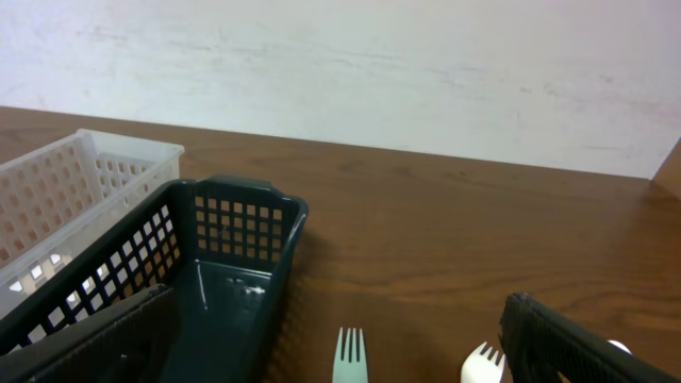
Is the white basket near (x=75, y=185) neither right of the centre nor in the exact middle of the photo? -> yes
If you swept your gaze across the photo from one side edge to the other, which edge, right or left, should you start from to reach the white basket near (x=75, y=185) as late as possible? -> right
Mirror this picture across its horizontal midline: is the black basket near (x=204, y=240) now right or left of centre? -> left
